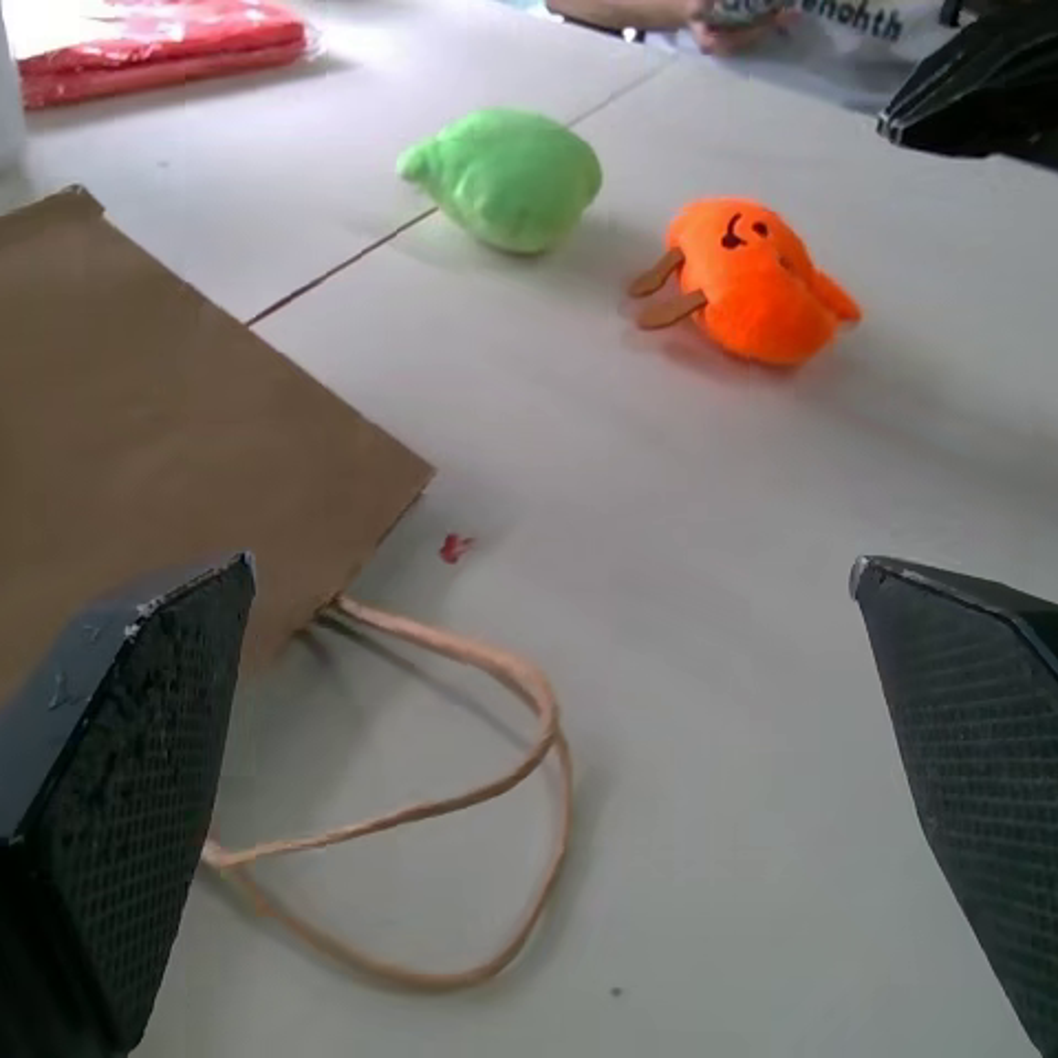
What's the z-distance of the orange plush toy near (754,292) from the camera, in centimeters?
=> 36.3 centimeters
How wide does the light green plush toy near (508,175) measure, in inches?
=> 2.9 inches
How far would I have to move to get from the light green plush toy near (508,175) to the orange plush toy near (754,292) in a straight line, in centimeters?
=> 12.1 centimeters
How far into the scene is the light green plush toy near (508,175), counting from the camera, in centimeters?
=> 38.9 centimeters
